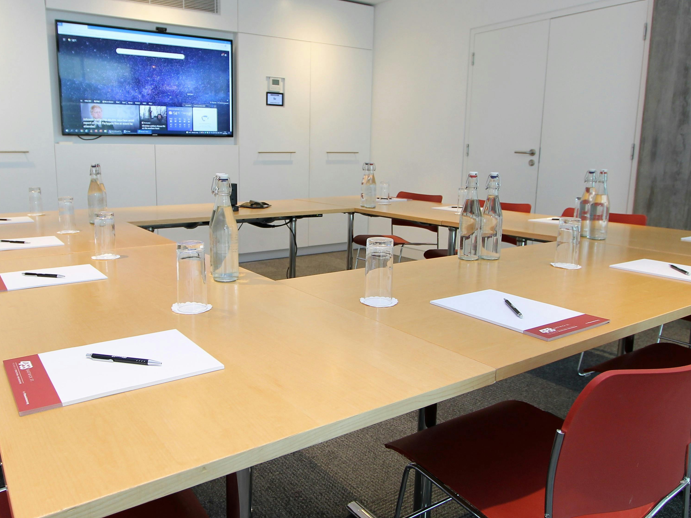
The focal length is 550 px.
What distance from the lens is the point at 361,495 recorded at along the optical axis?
2033 millimetres

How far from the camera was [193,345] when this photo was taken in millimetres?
1152

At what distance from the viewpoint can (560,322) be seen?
139 cm

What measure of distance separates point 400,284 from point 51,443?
3.89 ft

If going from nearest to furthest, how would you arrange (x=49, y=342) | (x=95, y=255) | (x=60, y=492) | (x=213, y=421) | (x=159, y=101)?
(x=60, y=492)
(x=213, y=421)
(x=49, y=342)
(x=95, y=255)
(x=159, y=101)

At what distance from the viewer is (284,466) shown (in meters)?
2.20

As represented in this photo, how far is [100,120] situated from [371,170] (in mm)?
2535

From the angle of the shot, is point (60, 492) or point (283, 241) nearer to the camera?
point (60, 492)

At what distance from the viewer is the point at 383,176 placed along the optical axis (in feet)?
22.1

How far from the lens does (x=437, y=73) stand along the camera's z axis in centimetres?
597

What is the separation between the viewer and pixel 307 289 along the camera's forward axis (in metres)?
1.66

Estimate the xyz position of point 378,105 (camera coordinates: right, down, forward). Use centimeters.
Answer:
(37, -184, 667)

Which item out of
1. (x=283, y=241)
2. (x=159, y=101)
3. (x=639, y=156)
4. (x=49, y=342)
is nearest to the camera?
(x=49, y=342)

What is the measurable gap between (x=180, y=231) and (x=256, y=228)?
3.02 ft

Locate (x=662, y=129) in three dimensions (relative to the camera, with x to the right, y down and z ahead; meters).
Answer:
(2.26, -0.93, 4.21)

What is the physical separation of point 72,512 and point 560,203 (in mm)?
5002

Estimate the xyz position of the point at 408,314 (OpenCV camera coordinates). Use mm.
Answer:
(155, 141, 1437)

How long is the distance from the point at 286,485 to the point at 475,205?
127 cm

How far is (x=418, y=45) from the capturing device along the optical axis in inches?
241

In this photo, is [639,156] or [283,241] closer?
[639,156]

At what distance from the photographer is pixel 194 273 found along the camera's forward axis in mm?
1413

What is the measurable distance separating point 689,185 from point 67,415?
440cm

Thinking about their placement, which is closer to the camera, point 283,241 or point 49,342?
point 49,342
